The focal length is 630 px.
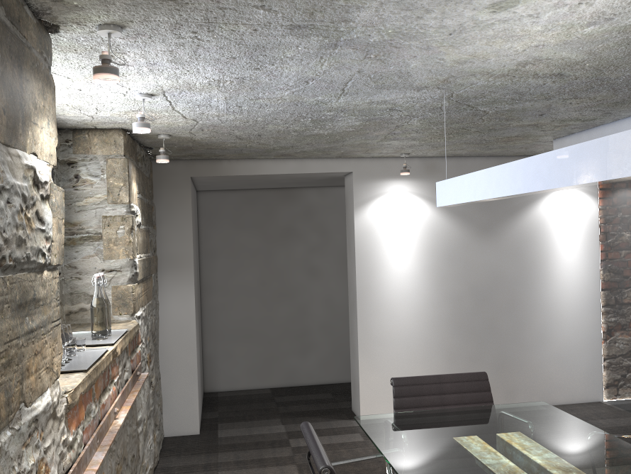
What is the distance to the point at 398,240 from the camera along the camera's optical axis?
5170mm

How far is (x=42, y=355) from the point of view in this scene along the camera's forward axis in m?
1.69

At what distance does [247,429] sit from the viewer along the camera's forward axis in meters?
4.99

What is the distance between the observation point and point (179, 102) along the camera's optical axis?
2.92m

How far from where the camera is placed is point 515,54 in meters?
2.29

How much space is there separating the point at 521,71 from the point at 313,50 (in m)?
0.91

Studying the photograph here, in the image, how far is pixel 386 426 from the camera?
2607 mm

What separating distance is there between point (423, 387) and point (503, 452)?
702 mm

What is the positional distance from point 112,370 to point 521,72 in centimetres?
211

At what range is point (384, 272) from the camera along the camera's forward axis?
5.15 m

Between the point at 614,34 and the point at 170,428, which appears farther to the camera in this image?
the point at 170,428

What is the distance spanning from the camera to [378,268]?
5.14 meters

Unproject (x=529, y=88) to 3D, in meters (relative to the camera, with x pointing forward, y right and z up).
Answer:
(2.84, 0.97, 0.67)

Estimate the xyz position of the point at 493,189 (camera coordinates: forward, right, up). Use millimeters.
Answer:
(2251, 640, 172)

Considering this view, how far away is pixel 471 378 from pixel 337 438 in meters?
2.00

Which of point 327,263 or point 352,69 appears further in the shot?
point 327,263

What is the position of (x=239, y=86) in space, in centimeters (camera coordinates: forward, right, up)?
(265, -32, 63)

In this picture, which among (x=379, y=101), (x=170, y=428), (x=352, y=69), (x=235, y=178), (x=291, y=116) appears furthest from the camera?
(x=235, y=178)

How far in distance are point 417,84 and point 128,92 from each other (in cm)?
123

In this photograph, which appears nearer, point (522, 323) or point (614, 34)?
point (614, 34)

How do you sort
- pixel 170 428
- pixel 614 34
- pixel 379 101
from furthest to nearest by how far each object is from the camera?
pixel 170 428, pixel 379 101, pixel 614 34

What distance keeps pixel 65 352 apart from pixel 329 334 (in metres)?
4.29

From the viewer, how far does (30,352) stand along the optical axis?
5.18 feet
